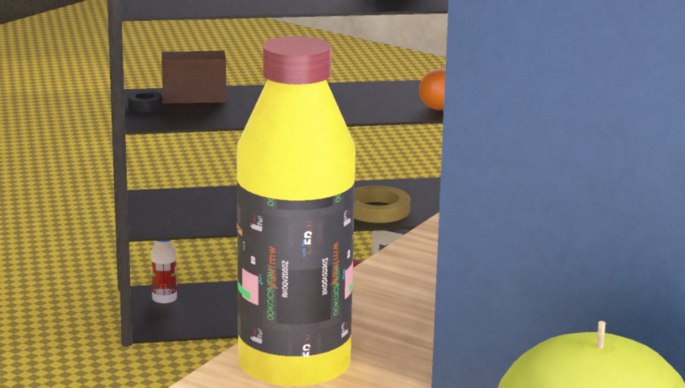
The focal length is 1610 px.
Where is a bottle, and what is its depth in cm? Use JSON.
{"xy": [295, 221], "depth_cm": 70.4}
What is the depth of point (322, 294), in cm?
72.1
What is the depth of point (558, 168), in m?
0.668
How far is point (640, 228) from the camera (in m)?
0.660
